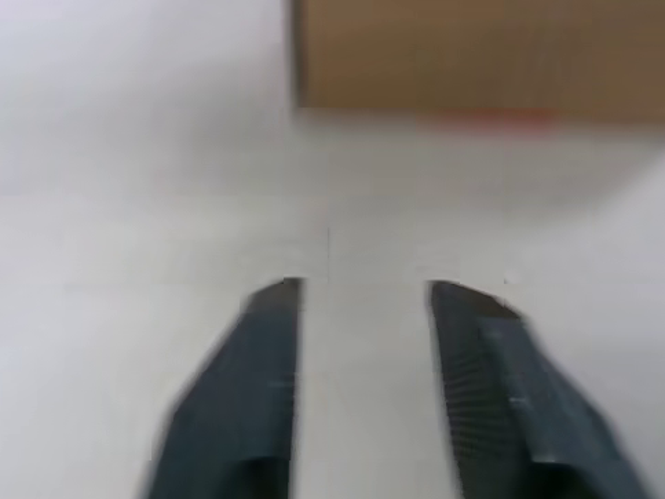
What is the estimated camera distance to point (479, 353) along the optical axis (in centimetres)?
7.1

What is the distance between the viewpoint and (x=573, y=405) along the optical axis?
6.1 cm

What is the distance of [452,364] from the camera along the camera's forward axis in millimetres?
83

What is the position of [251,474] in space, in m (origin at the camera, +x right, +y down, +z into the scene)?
(-0.009, 0.024, 0.058)

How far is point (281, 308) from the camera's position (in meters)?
0.08

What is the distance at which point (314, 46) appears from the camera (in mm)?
221

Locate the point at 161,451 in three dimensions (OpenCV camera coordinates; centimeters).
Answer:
(-1.9, 2.2, 5.9)

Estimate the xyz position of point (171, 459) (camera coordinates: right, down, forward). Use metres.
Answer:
(-0.017, 0.023, 0.058)

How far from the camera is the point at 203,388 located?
64 millimetres

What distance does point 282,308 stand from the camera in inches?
3.07

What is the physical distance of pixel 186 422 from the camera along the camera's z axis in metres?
0.06

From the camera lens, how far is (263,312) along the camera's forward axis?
3.03 inches
